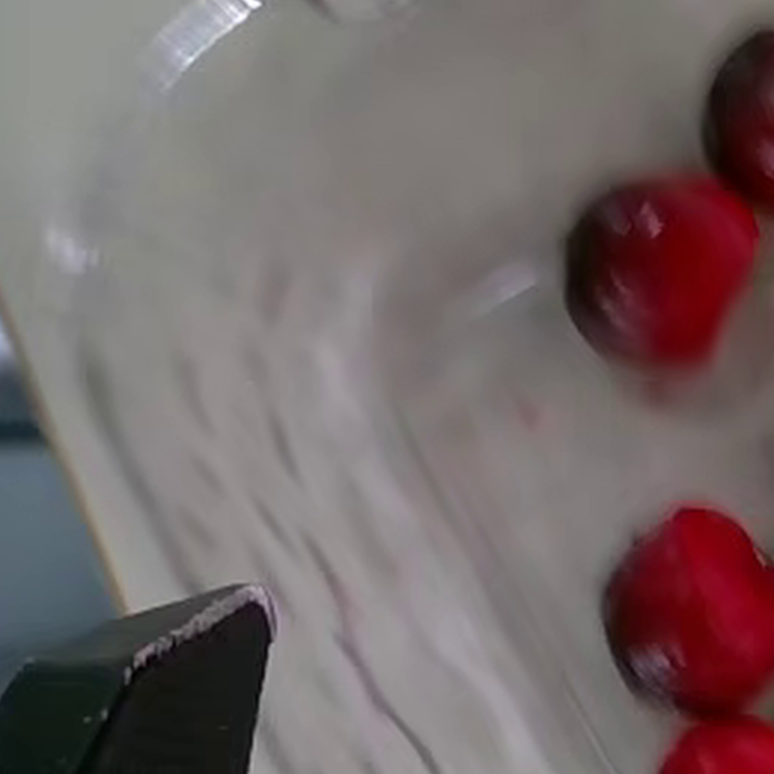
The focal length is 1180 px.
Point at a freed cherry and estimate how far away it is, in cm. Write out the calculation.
Position in the image: (659, 257)
Opposite edges: (662, 180), (662, 370)
Apparent size = 370 - 180 = 190 px
True size ≈ 2.9 cm
Depth = focal length × true size / apparent size = 1180 × 2.9 / 190 = 18.0 cm
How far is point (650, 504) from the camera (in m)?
0.200
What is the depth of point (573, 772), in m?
0.200
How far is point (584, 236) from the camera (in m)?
0.186
